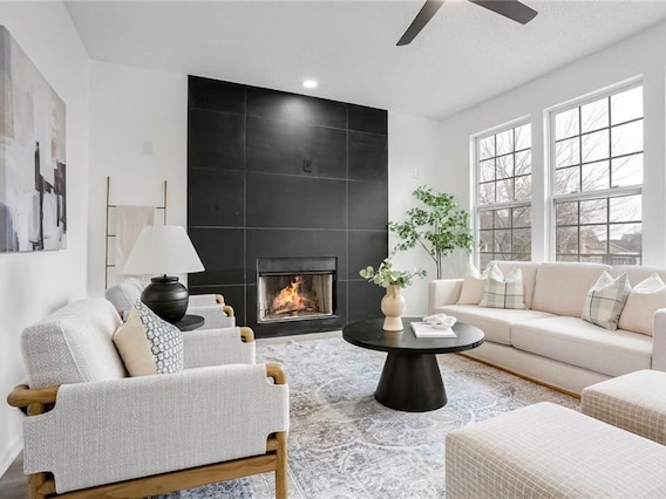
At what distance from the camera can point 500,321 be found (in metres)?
3.22

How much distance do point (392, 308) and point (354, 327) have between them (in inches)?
12.4

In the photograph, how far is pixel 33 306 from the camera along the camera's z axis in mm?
2233

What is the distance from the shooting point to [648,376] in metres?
1.72

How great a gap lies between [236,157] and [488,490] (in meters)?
3.86

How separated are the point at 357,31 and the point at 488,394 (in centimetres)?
296

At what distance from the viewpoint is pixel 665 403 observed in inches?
57.4

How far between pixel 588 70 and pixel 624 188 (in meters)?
1.15

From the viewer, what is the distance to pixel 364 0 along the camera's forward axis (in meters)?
2.78

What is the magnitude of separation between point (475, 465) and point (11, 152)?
2358 millimetres

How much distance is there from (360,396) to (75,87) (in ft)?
10.8

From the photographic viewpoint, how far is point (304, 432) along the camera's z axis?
2219 mm

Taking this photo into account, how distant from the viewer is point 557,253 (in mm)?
3985

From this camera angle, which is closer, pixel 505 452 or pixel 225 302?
pixel 505 452

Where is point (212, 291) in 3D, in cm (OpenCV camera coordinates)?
(-125, 43, 418)

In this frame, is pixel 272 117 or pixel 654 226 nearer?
pixel 654 226

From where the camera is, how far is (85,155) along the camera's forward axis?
11.8 feet

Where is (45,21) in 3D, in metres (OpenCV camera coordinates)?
(-1.75, -1.39, 2.47)

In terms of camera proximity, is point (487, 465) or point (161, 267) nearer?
point (487, 465)

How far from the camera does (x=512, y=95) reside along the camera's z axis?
4.36 m

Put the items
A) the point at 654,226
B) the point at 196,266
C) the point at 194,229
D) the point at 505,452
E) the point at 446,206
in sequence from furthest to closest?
the point at 446,206
the point at 194,229
the point at 654,226
the point at 196,266
the point at 505,452

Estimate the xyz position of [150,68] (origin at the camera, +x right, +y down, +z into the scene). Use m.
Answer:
(-1.79, -1.79, 3.97)

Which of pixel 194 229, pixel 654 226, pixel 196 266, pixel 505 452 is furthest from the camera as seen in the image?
pixel 194 229
